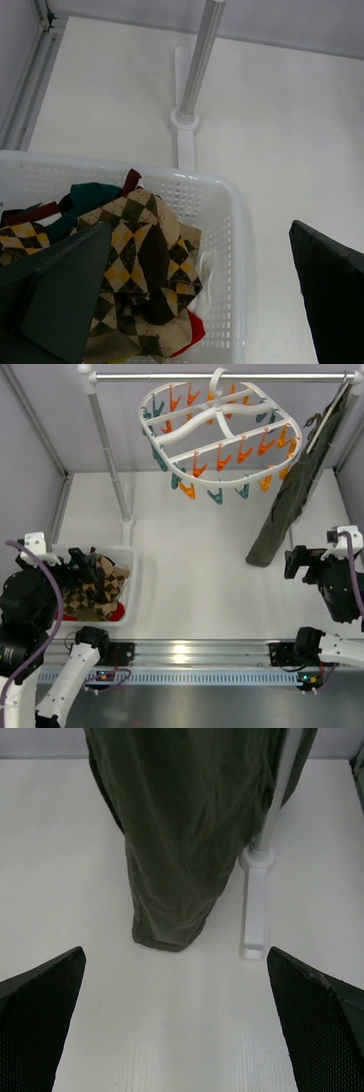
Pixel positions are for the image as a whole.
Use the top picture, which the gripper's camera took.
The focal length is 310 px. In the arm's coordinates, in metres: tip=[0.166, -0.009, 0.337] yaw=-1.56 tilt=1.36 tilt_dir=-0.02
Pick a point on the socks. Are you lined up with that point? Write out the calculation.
Socks: pixel (199, 236)
Spot straight below the gripper: (166, 299)
Gap right in the image ≈ 0.049 m
Gap up in the image ≈ 0.101 m
Image right, in the arm's axes = (cos(yaw), sin(yaw)) = (cos(-1.56), sin(-1.56)) = (0.011, -1.000)
Image up, in the arm's axes = (-sin(yaw), cos(yaw)) = (1.000, 0.011)
Move = gap right × image right + gap up × image up = 0.049 × (0.011, -1.000) + 0.101 × (1.000, 0.011) = (0.102, -0.048) m
New position = tip + move = (0.166, -0.009) + (0.102, -0.048) = (0.268, -0.057) m
Length of the move = √(0.102² + (-0.048)²) = 0.113 m
Lined up (within 0.02 m)? 0.113 ≥ 0.02, so no
